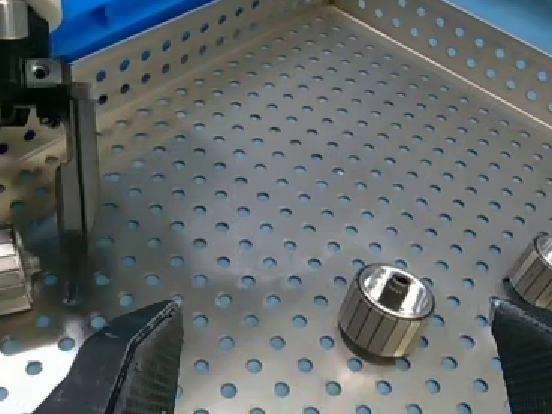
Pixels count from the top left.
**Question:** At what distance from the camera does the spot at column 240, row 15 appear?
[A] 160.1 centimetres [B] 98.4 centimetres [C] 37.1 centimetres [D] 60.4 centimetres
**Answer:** [C]

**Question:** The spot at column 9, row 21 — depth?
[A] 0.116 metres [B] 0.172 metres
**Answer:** [B]

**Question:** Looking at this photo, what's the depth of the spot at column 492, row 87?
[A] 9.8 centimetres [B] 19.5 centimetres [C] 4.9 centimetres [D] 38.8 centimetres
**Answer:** [D]

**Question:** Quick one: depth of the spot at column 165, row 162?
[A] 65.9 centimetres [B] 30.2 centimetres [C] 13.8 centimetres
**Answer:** [B]

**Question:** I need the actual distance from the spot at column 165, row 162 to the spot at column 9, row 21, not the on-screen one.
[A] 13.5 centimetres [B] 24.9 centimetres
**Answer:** [A]

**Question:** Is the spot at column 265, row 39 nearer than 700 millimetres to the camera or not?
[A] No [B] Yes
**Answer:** [B]

